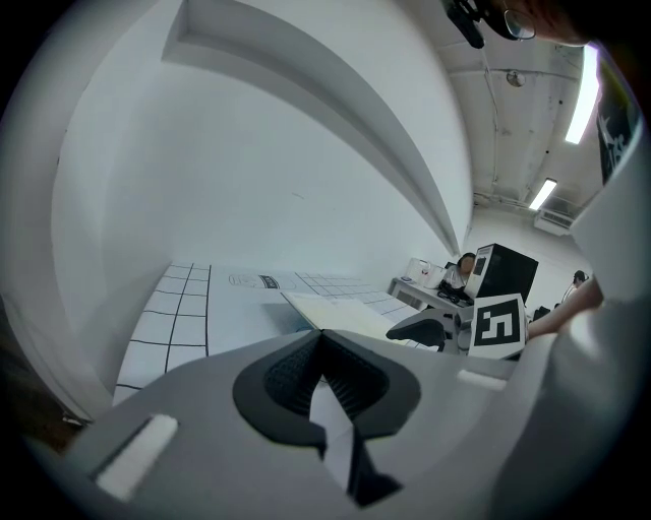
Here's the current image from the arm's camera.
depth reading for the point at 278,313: 30.8 cm
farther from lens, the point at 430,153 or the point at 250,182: the point at 430,153
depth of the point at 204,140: 28.6 cm
